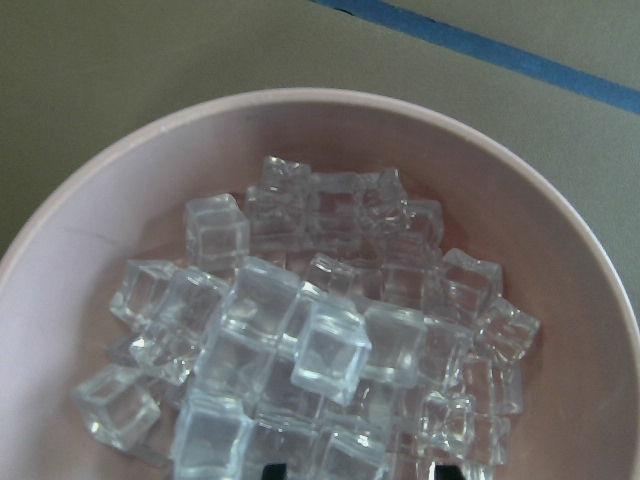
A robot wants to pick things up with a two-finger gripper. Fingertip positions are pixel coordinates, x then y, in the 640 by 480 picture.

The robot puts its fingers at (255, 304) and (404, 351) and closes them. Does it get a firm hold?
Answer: Yes

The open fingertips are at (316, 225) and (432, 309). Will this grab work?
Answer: No

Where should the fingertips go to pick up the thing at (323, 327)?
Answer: [[265, 323], [382, 367]]

